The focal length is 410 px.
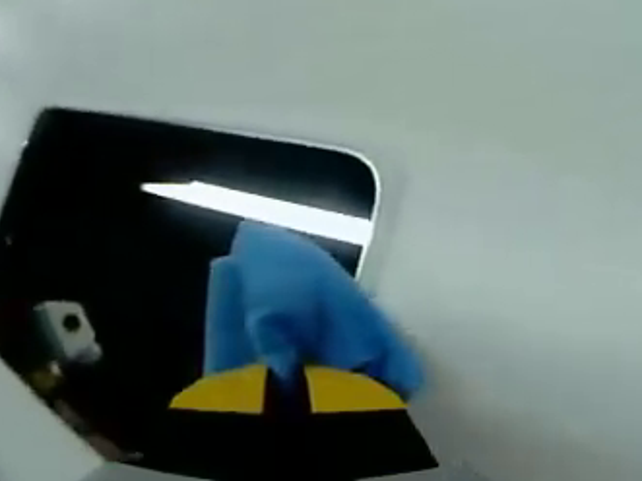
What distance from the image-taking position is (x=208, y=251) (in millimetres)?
156

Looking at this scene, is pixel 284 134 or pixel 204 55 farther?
pixel 204 55

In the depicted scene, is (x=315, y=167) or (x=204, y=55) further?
(x=204, y=55)

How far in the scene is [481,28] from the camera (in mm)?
143

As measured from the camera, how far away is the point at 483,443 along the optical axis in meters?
0.119

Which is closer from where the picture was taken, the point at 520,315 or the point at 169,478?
the point at 169,478

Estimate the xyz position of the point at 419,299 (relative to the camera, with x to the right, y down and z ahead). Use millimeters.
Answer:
(33, 20, 135)

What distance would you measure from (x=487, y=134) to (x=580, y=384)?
0.095 m

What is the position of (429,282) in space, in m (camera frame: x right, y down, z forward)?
(0.037, 0.015, 0.135)

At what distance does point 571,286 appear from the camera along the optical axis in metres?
0.119

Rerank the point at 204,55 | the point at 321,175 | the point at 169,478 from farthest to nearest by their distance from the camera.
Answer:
the point at 204,55
the point at 321,175
the point at 169,478

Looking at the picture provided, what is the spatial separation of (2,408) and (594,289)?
1.025 feet

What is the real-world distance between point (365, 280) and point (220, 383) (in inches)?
2.48

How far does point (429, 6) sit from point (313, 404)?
0.516 feet

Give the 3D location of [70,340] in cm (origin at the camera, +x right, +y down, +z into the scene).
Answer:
(-12.1, 5.4, 17.1)

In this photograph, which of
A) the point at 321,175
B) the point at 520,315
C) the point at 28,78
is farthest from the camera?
the point at 28,78

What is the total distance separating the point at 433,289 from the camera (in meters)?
0.134

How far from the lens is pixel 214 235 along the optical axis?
15.7cm

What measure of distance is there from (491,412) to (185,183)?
14.8 centimetres

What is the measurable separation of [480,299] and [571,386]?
0.047m

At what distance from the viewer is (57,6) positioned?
0.828 feet

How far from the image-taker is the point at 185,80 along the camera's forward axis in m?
0.183

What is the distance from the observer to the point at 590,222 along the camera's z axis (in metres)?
0.120
